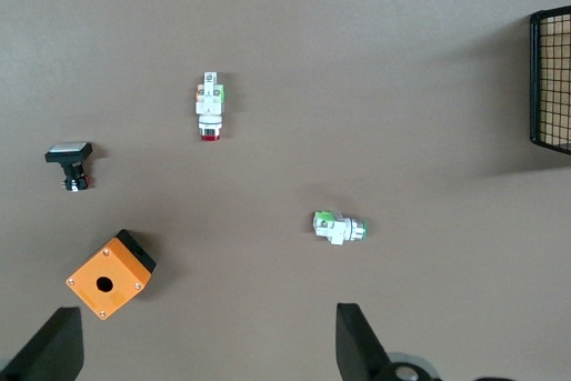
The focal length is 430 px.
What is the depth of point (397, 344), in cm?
60.1
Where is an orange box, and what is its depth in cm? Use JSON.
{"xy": [116, 274], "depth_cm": 53.9}
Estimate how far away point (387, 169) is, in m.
0.55
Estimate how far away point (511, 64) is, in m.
0.52
